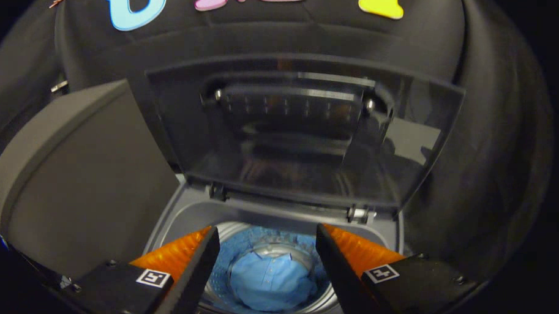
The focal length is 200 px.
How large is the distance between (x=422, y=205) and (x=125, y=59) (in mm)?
1396

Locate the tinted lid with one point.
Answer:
[300, 132]

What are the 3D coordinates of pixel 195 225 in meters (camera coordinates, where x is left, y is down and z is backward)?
(0.143, 0.138, -0.306)

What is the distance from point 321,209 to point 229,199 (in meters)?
0.143

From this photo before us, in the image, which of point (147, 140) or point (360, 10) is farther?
point (360, 10)

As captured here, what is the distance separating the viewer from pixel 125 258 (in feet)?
0.663

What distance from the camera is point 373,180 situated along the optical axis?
23.8cm

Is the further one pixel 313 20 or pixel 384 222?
pixel 313 20

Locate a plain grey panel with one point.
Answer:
(79, 175)

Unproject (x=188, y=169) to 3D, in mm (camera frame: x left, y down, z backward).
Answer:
(148, 25, -303)

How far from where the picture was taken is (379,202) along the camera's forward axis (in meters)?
0.262

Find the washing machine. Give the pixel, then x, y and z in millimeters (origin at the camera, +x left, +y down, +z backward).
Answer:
(275, 212), at (6, 95, -290)

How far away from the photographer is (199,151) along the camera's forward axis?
0.873 feet

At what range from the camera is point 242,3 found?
43.3cm

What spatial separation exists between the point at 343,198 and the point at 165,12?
0.822 m

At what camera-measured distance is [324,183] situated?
0.259 meters

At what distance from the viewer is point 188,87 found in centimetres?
19.5

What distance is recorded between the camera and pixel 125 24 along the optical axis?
424 mm

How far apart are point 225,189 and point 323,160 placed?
0.542 ft

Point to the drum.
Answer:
[231,242]
